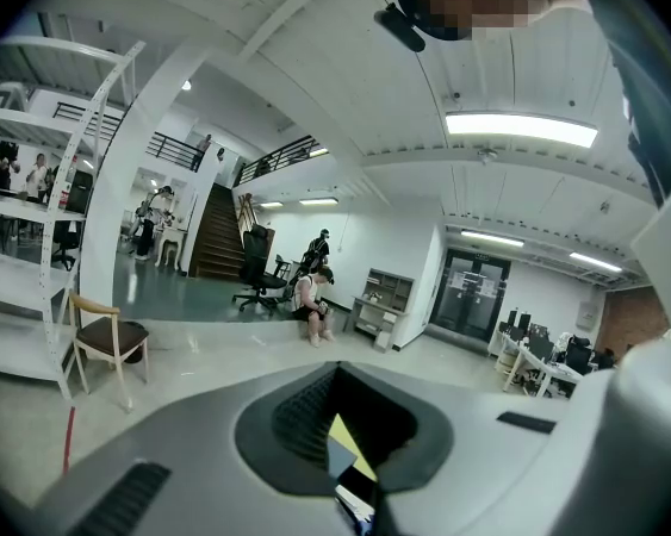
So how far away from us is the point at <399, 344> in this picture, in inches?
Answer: 110.6 inches
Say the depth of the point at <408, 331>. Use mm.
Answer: 2961 millimetres
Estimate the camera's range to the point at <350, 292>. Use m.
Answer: 3.465 metres
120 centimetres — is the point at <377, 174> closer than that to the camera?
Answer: No
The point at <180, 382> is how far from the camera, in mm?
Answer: 904 millimetres
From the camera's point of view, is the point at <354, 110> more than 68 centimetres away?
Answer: Yes
